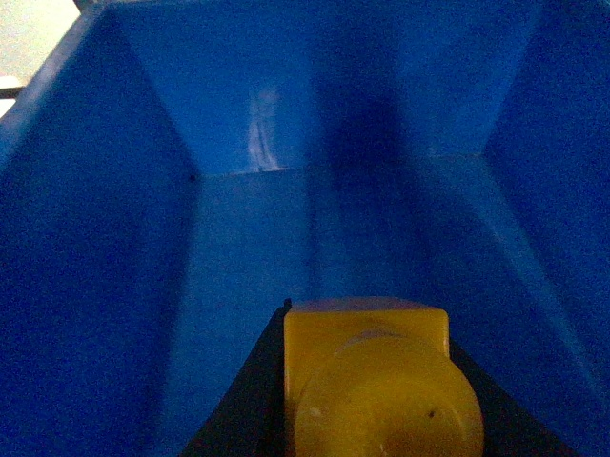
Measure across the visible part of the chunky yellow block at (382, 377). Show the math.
Real size ≈ 3.2 cm
Edge pixels: (285, 377), (463, 377)
Size in pixels = 463 - 285 = 178 px
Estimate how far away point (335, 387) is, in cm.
6.3
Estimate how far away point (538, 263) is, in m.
0.316
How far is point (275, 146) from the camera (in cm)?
38.5
